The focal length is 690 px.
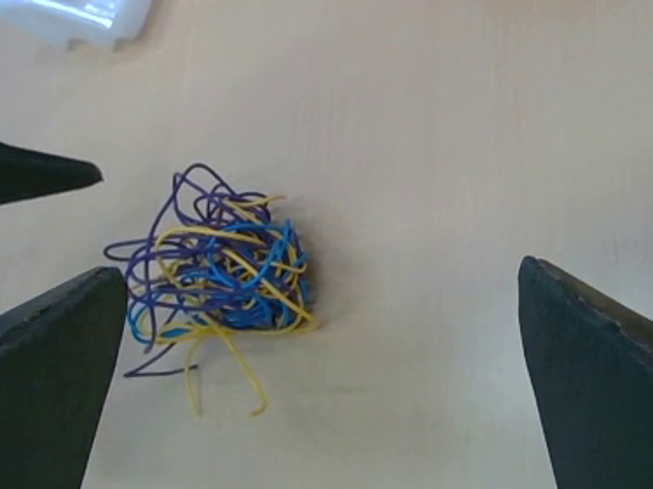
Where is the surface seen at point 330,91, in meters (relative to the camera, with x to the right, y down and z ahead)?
(0.002, -0.076, 0.337)

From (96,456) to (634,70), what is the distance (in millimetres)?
338

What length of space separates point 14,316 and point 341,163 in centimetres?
22.1

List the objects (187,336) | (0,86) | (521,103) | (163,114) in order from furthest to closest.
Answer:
(0,86) > (163,114) > (187,336) > (521,103)

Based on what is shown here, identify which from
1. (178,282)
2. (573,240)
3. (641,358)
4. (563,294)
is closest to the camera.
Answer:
(641,358)

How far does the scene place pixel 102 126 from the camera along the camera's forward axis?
0.501m

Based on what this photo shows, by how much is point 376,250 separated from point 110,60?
1.076 feet

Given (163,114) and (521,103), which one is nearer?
(521,103)

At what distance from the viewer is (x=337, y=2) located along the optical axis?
13.76 inches

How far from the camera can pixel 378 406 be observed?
0.273 m

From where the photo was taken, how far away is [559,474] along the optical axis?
0.125 metres

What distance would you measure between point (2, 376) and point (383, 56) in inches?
9.97

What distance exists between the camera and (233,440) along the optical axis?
324mm

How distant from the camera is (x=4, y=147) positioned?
0.997ft

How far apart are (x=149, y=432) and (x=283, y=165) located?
0.157 m

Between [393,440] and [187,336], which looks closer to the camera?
[393,440]

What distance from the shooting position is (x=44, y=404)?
0.112 metres

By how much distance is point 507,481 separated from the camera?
0.229 m

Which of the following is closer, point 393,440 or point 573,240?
point 573,240

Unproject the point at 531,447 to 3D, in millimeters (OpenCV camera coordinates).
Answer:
(66, 65, 226)

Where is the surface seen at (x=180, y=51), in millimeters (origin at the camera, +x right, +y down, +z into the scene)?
(-97, -128, 450)

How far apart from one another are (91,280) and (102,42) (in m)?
0.429

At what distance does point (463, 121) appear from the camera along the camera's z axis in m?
0.276
